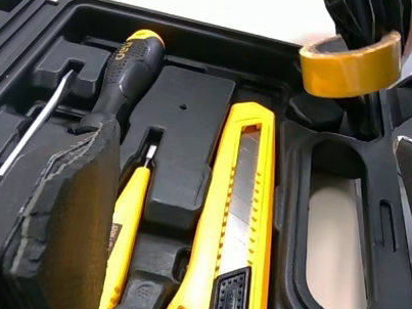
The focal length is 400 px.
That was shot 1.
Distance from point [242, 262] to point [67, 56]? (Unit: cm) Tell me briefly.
Roughly 14.4 cm.
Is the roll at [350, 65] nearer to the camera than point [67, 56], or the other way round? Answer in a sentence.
The roll at [350, 65] is closer to the camera.
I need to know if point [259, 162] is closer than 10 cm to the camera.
Nope.
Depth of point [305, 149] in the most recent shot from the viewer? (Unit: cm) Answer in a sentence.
It's roughly 18.9 cm from the lens.
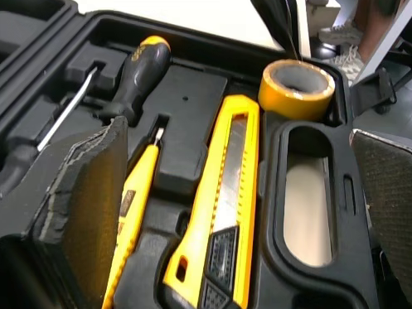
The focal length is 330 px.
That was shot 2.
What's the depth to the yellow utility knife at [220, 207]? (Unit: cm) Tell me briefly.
Approximately 16.1 cm.
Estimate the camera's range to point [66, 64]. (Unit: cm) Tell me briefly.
Maybe 20.8 cm.
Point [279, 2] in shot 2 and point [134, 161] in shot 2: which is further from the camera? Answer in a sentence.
Point [279, 2] in shot 2 is the farther one.
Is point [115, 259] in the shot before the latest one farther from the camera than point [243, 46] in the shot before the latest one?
Nope.
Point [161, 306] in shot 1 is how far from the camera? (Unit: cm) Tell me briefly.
Approximately 14.0 cm.
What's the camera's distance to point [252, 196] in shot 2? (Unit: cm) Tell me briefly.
Close to 16.7 cm.
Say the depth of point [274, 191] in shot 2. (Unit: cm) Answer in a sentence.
Its depth is about 16.5 cm.
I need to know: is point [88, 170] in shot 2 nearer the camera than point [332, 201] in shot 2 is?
Yep.
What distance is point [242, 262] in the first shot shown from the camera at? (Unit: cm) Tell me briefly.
15.3 cm, roughly.
